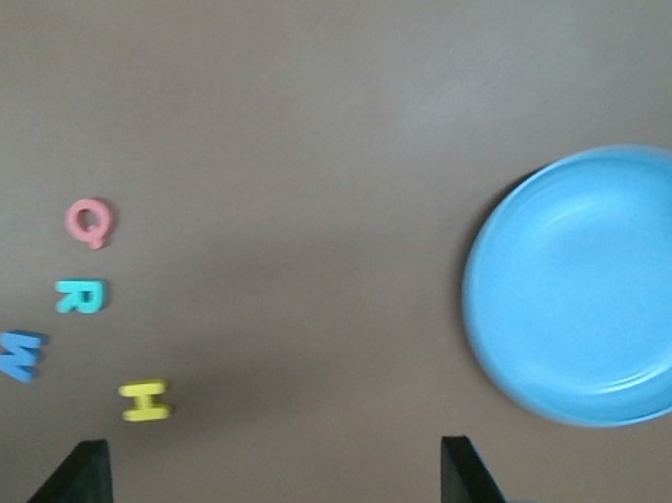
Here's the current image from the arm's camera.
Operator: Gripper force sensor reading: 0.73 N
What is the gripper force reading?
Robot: 0.73 N
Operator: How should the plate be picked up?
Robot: Grip it by the rim
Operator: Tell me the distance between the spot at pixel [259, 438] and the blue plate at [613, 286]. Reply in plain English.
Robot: roughly 28.6 cm
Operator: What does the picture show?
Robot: Four colorful letter pieces and a blue plate lie on a plain brownish-grey surface, with dark gripper fingers at the bottom edge.
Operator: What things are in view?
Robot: Letter pieces, a plate, gripper fingers
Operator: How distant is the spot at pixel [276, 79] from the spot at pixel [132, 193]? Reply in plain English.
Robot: Looks like 13.6 cm.
